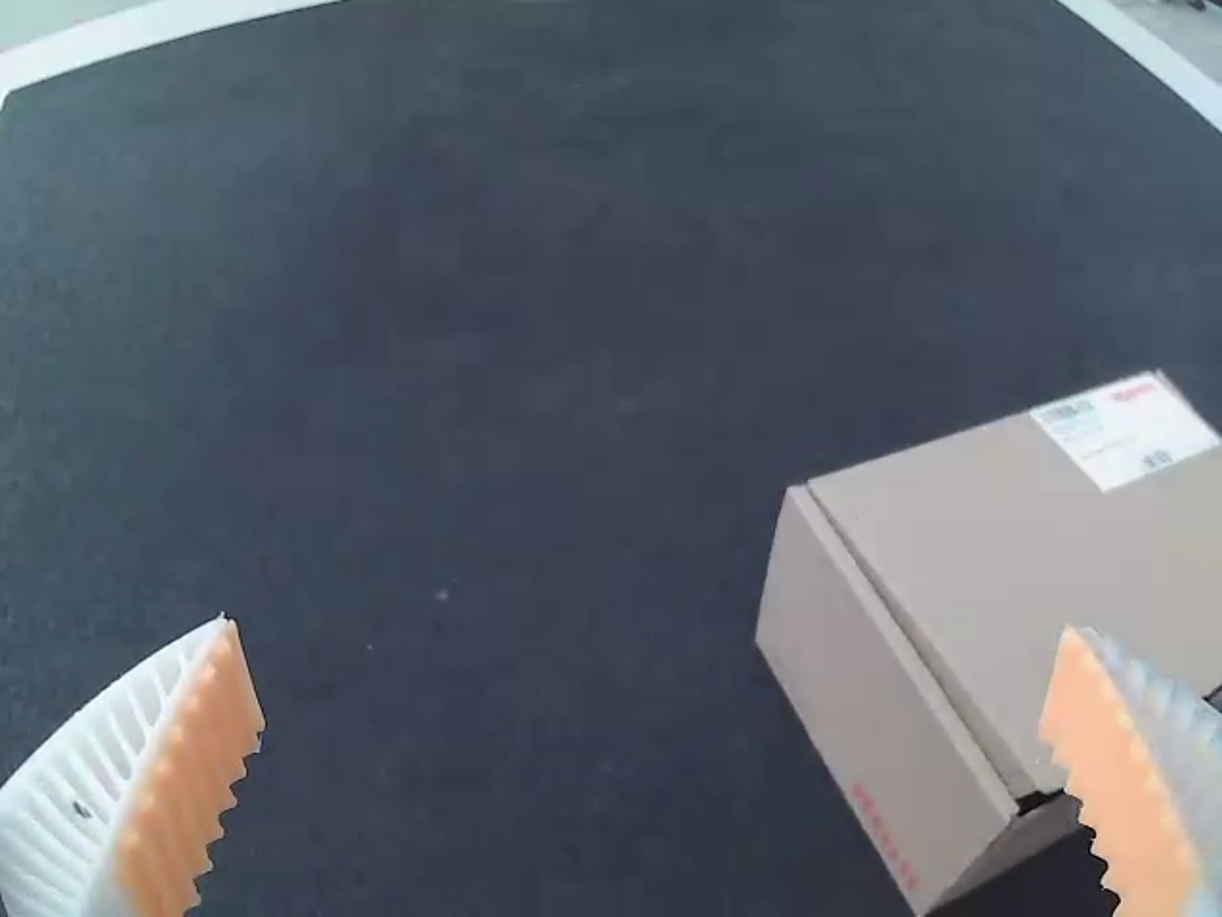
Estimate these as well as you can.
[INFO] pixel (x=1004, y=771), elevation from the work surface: 96 millimetres
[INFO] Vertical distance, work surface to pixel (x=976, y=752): 92 millimetres
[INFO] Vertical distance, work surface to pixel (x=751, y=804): 0 millimetres
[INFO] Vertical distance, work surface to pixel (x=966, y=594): 96 millimetres
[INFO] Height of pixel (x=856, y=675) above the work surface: 64 millimetres
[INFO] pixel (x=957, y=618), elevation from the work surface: 96 millimetres
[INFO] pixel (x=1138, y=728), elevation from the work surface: 239 millimetres
